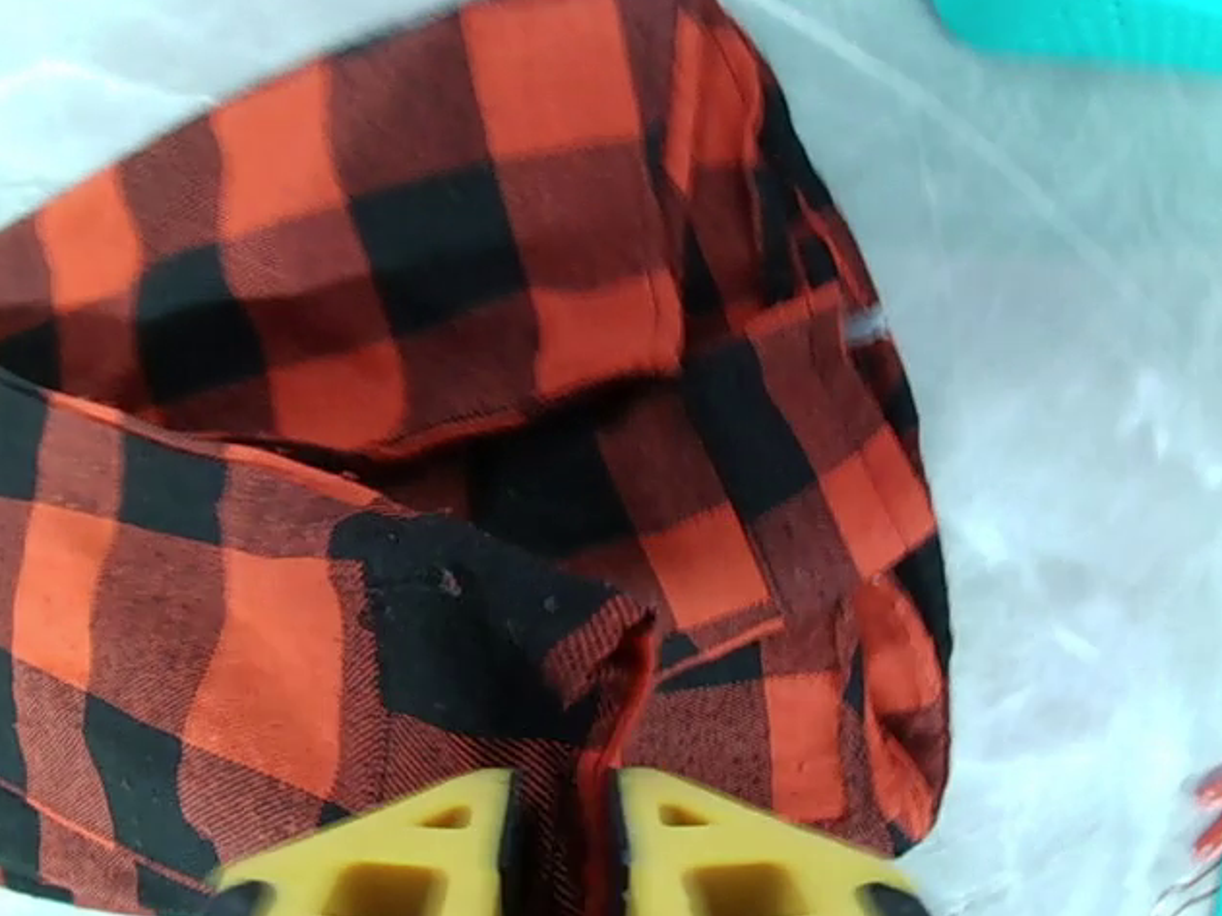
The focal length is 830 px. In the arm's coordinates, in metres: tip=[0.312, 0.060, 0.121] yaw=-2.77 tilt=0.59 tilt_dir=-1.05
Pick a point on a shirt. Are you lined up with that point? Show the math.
Shirt: at (403, 440)
Spot straight below the gripper: (614, 630)
Offset right in the picture ≈ -0.050 m
Offset up in the picture ≈ 0.048 m
Picture right, in the arm's axes = (cos(yaw), sin(yaw)) = (cos(-2.77), sin(-2.77)) = (-0.932, -0.363)
Picture up, in the arm's axes = (-sin(yaw), cos(yaw)) = (0.363, -0.932)
Move = offset right × picture right + offset up × picture up = -0.050 × (-0.932, -0.363) + 0.048 × (0.363, -0.932) = (0.064, -0.027) m
Goal = tip + move = (0.312, 0.060) + (0.064, -0.027) = (0.376, 0.033) m
Length of the move = √(0.064² + (-0.027)²) = 0.069 m
Lined up (within 0.02 m)? 0.069 ≥ 0.02, so no
